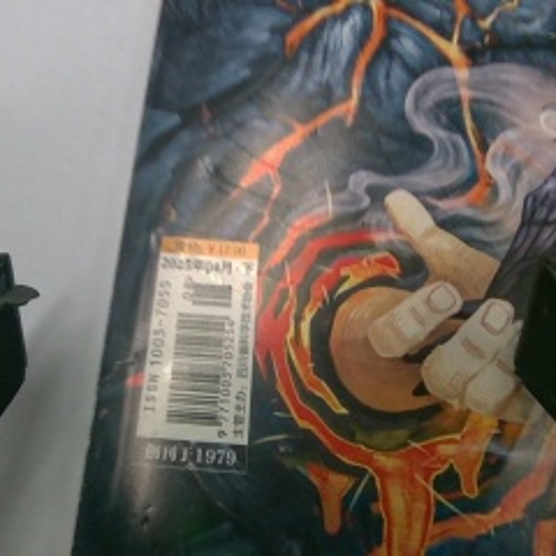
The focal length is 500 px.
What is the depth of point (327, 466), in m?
0.087
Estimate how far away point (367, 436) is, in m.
0.089
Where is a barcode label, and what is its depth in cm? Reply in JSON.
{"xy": [202, 346], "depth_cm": 9.5}
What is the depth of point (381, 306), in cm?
9.7
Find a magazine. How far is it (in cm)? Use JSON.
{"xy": [397, 279], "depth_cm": 9.9}
